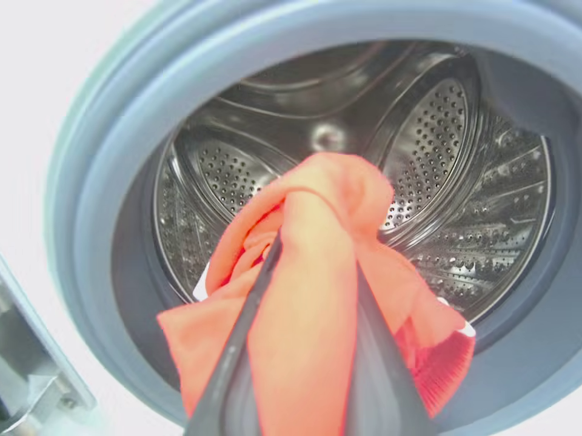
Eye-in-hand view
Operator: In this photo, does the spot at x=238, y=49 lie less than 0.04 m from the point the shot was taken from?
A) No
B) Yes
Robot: A) No
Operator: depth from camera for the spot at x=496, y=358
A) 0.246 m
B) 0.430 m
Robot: A) 0.246 m
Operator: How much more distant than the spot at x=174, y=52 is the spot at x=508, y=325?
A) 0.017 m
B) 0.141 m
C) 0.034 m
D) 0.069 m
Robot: B) 0.141 m
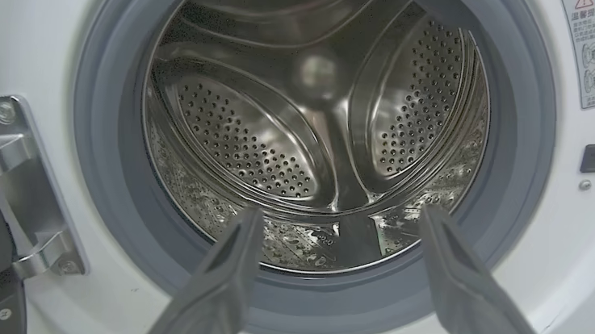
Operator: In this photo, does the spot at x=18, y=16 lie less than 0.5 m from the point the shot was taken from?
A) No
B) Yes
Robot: B) Yes
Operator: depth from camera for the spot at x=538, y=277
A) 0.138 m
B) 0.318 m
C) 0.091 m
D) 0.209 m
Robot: B) 0.318 m
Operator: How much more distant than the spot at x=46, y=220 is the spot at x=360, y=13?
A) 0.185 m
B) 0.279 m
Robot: B) 0.279 m
